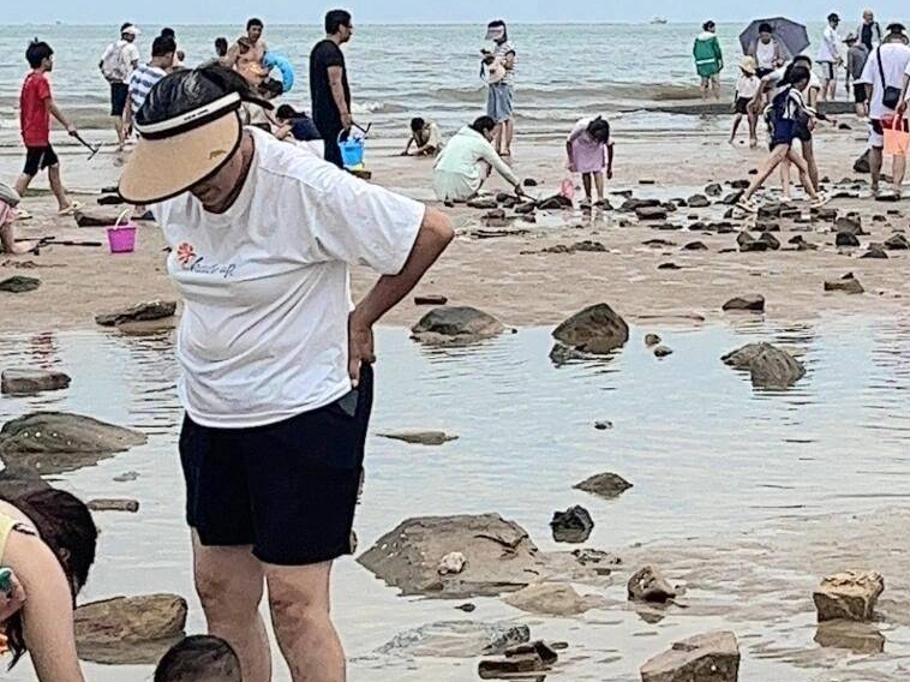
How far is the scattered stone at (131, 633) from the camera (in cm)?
942.2
